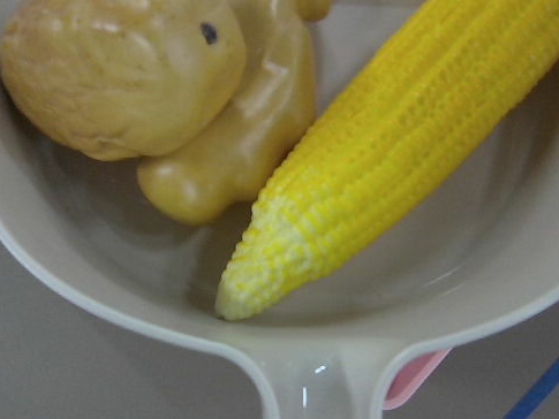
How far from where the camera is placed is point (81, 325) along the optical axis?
0.357 meters

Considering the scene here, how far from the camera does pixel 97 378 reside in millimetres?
347

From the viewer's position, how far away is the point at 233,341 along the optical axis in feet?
0.437

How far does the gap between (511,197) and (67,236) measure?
15.0cm

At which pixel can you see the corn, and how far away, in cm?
(431, 127), 16.5 cm

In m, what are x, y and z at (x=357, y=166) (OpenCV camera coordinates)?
(0.023, -0.013, 0.160)

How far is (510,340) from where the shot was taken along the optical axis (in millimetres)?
336

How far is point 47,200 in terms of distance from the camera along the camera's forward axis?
0.562ft

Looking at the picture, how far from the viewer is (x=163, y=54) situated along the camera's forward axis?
0.494ft

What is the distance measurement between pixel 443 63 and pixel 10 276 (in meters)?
0.326

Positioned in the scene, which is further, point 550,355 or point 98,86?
point 550,355

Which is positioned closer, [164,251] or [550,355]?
[164,251]

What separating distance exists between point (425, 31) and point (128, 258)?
124 mm

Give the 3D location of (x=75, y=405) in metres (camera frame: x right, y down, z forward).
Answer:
(-0.132, 0.128, 0.343)

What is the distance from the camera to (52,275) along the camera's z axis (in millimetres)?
133

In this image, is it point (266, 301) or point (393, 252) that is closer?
point (266, 301)

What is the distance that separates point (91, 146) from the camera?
0.544 feet

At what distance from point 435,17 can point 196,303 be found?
0.121m

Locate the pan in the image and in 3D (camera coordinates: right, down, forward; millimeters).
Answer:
[489,288], at (62, 23, 156)
